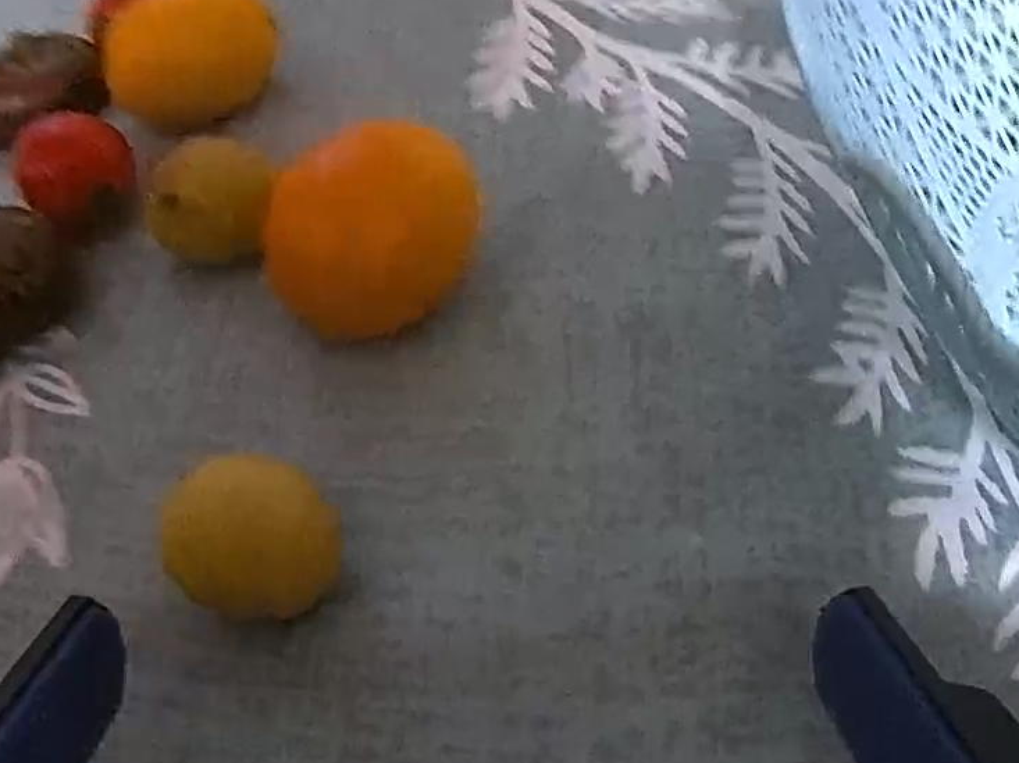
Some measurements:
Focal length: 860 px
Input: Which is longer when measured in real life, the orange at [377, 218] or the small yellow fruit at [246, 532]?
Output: orange
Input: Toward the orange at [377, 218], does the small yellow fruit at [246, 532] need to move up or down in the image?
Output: up
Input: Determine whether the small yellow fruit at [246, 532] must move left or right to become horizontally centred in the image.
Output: right
